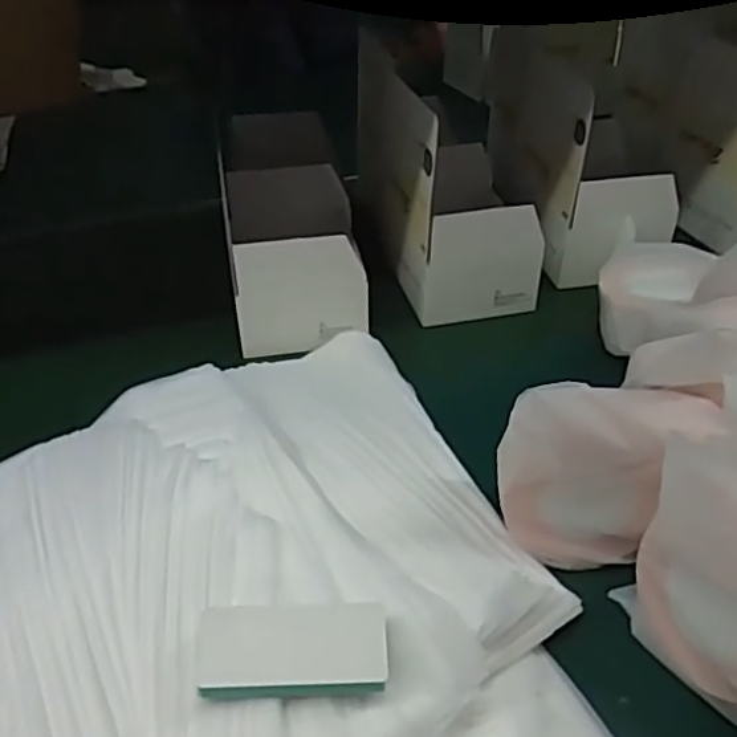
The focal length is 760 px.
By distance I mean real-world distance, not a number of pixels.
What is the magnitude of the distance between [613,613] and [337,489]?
18.8cm

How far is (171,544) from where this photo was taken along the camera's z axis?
0.431m

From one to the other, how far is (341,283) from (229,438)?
212 millimetres

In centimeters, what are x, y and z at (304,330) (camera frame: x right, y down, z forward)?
(-5.7, -3.4, 68.2)

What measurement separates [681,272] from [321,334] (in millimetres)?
313

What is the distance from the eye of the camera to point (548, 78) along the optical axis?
729 mm

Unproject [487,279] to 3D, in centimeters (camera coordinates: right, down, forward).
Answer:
(11.1, -8.3, 71.3)

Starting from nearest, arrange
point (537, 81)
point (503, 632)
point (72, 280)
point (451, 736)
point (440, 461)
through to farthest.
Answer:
point (451, 736), point (503, 632), point (440, 461), point (537, 81), point (72, 280)

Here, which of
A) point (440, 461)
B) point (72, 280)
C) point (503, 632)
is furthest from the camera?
point (72, 280)

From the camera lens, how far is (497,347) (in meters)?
0.792

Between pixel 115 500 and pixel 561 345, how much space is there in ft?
1.589

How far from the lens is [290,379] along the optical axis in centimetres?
58.5

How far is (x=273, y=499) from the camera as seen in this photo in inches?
17.96

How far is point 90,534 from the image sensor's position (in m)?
0.454

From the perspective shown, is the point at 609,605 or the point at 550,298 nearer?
the point at 609,605

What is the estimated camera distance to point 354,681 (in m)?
0.366

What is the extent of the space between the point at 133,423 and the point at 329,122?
41.84 inches

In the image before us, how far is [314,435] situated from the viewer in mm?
526

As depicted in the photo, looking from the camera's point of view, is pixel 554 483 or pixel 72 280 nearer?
pixel 554 483

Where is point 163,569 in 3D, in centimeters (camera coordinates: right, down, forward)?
(-11.3, 11.1, 42.2)

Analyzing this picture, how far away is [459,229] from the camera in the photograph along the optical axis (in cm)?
67.3

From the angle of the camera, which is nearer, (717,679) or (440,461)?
(717,679)

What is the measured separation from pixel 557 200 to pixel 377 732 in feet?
1.747
